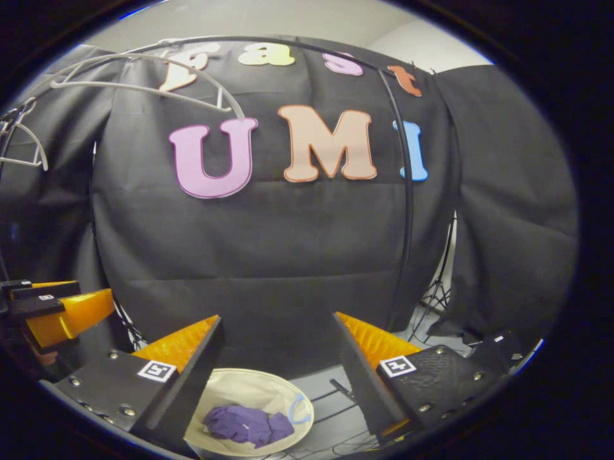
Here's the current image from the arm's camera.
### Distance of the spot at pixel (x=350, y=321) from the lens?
around 134 mm

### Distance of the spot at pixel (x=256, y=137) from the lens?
around 578 mm

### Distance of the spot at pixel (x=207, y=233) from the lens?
around 589 mm

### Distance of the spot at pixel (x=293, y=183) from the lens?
around 635 mm

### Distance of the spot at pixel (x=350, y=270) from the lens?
around 719 mm

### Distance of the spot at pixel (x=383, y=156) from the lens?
around 694 mm

